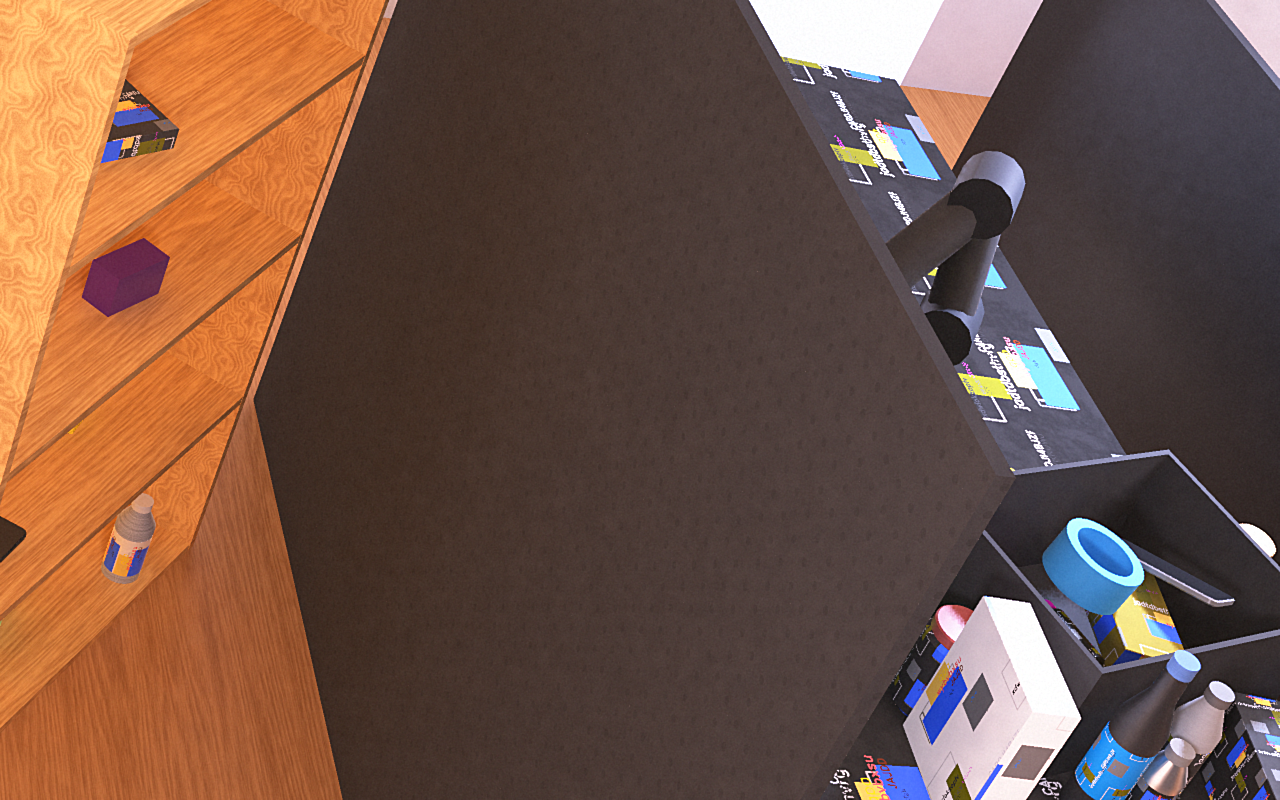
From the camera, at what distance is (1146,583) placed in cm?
275.8

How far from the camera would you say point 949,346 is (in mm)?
3009

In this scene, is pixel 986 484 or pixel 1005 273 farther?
pixel 1005 273

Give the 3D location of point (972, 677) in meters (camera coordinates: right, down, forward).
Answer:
(0.344, 0.287, 2.452)

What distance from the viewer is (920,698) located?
254.2cm

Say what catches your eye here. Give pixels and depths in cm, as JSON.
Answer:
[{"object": "bottle", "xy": [1132, 736], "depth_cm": 247.7}, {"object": "phone", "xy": [1180, 578], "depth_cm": 272.9}]

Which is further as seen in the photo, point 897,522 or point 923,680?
point 923,680

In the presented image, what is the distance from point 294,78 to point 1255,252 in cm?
134.6

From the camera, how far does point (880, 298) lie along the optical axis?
2186 millimetres

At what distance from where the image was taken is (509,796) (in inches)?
110.88

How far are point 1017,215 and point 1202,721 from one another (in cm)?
145.4

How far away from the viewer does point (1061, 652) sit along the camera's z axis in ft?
8.28

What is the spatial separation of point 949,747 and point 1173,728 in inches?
10.55

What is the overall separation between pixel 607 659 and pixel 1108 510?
0.69m

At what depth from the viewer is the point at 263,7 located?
3.12m

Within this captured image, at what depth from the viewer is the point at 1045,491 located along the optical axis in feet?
9.14

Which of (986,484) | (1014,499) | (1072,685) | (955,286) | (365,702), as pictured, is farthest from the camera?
(365,702)

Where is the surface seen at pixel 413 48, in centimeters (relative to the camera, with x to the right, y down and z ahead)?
(-32.8, -50.9, 343.8)
